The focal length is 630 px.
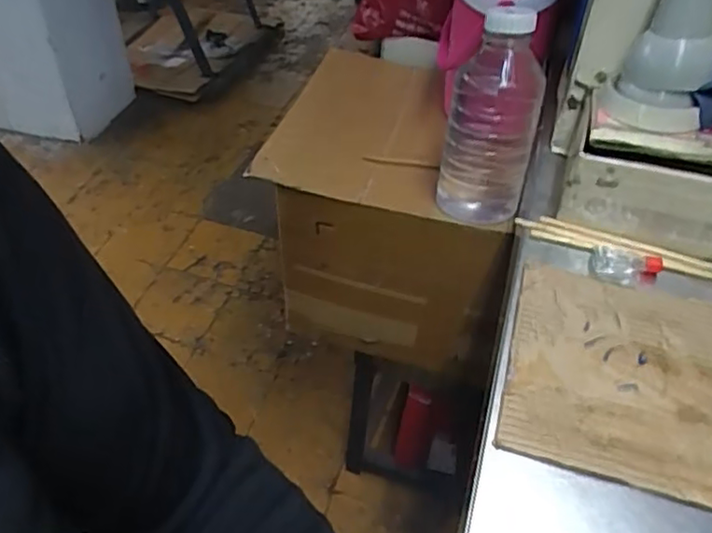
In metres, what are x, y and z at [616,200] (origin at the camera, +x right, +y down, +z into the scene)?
(0.221, -0.057, 0.555)

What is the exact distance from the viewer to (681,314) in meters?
0.524

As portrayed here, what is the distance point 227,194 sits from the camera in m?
1.823

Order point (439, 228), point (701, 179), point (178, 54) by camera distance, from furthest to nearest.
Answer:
point (178, 54)
point (439, 228)
point (701, 179)

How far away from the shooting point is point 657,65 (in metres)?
0.532

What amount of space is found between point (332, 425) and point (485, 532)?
104.3cm

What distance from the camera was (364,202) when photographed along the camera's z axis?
744 mm

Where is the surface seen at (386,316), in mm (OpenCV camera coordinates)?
(40, 67, 867)

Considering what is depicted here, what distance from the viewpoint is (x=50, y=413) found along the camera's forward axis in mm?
176

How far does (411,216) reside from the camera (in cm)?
72.5

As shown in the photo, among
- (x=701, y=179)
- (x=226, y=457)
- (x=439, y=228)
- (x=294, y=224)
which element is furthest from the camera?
(x=294, y=224)

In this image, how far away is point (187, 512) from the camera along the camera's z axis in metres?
0.284

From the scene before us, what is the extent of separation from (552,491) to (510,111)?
1.251 ft

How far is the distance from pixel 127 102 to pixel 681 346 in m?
2.089

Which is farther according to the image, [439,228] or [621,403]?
[439,228]

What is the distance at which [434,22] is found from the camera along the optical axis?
3.162ft

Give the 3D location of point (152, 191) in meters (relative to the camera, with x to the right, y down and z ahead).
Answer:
(-0.625, -0.231, 1.860)

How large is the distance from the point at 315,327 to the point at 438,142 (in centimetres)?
33.3

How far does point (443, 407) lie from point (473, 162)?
1.737ft

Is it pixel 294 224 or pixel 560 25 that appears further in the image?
pixel 560 25

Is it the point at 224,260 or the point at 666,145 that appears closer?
the point at 666,145

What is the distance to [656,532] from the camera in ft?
1.288

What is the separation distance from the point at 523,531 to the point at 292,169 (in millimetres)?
521
